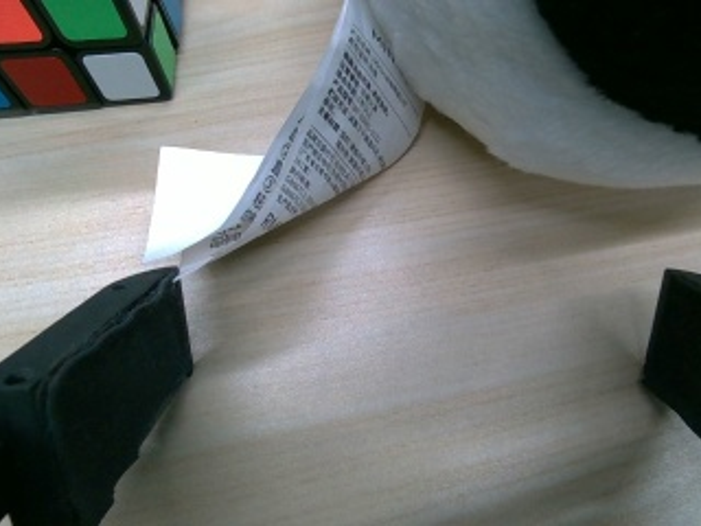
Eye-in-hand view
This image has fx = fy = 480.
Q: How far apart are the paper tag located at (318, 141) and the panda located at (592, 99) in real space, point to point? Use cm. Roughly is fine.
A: That's roughly 5 cm.
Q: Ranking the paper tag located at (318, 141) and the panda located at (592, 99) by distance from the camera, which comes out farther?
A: My answer is the paper tag.
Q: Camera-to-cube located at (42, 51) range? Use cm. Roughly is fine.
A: Its depth is about 12 cm.
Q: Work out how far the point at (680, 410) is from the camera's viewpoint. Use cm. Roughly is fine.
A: 8 cm.
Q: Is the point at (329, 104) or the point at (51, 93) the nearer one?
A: The point at (329, 104) is closest.
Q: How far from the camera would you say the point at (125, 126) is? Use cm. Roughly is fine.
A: Roughly 13 cm.
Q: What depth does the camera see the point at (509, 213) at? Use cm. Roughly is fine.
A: Around 11 cm.
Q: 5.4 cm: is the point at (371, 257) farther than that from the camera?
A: Yes
